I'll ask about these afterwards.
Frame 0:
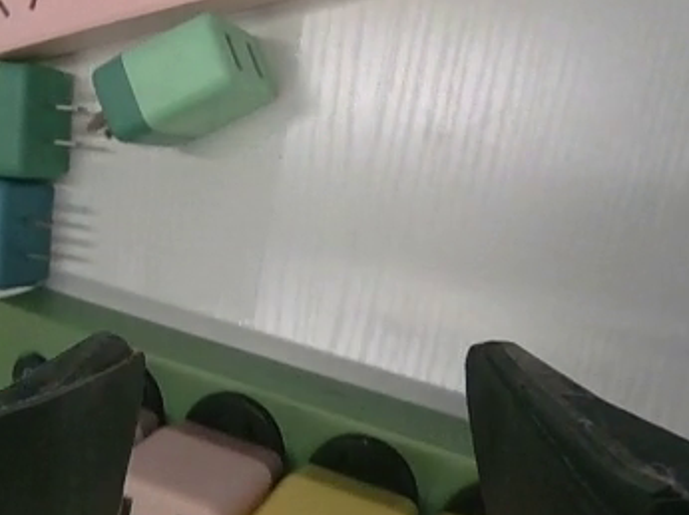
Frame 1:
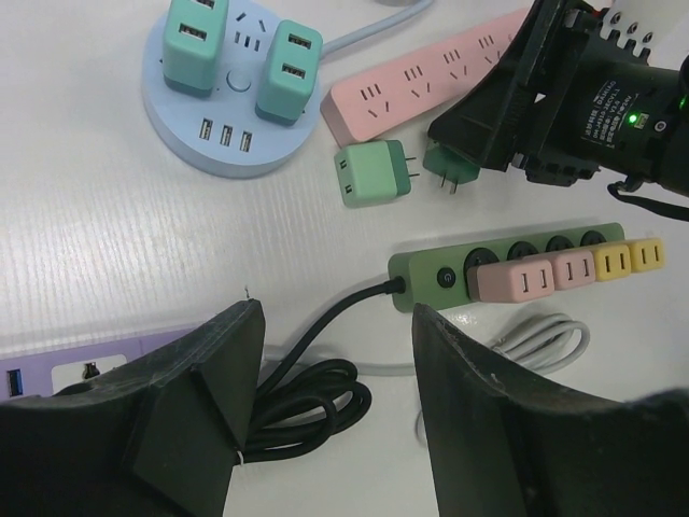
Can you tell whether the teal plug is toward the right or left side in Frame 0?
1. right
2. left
2
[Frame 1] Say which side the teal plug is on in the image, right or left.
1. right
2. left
2
